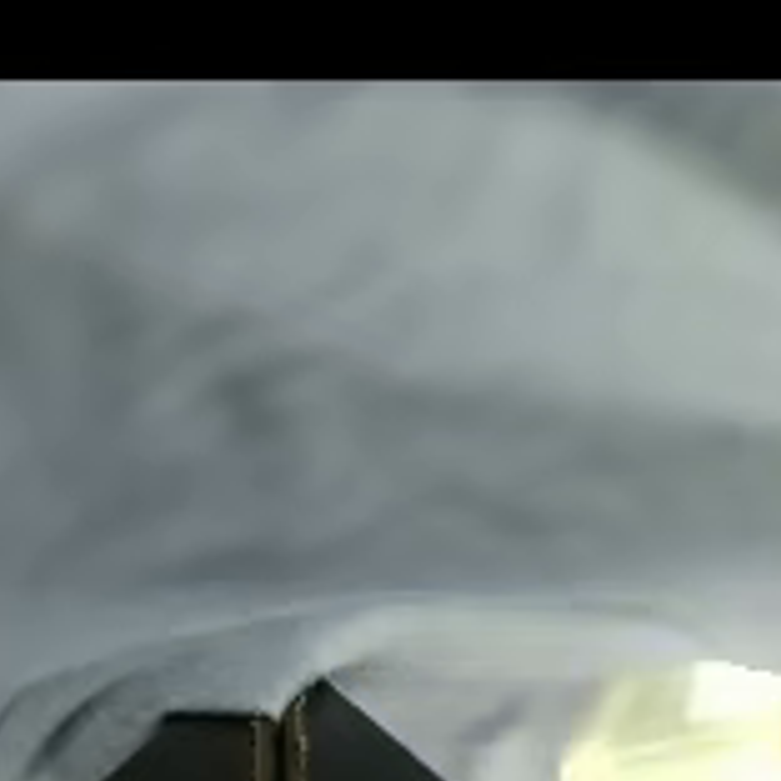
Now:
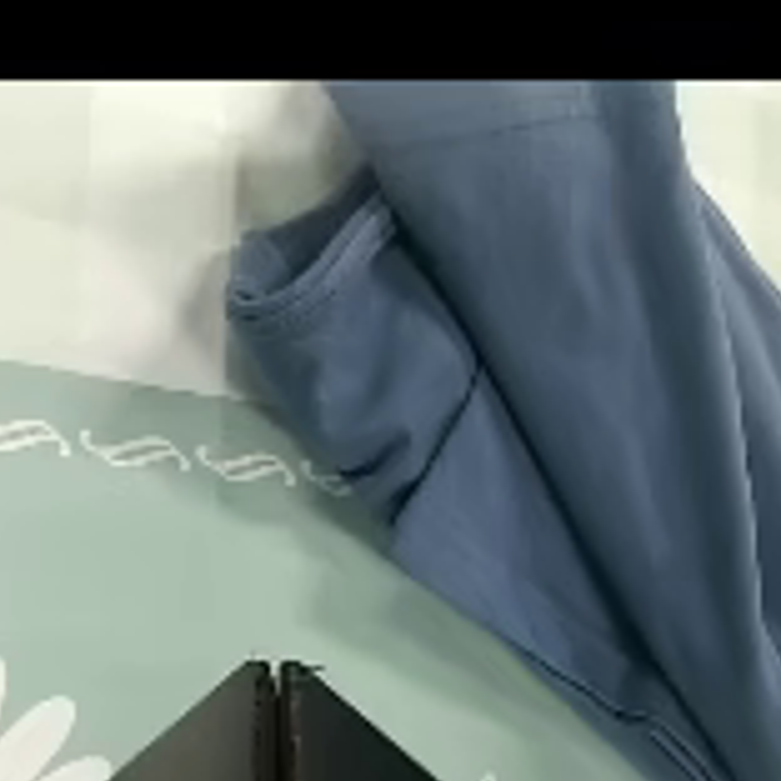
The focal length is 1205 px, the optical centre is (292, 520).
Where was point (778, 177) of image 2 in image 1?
out of view
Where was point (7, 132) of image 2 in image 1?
out of view
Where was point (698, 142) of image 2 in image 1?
out of view
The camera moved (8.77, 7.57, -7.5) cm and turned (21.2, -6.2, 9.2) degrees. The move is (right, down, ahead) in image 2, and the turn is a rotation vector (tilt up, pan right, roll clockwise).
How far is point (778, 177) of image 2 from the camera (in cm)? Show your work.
In image 1: out of view, so can't triangulate
Depth by eye ~ 48.2 cm
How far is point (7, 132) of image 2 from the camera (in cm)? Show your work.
In image 1: out of view, so can't triangulate
Depth by eye ~ 31.2 cm
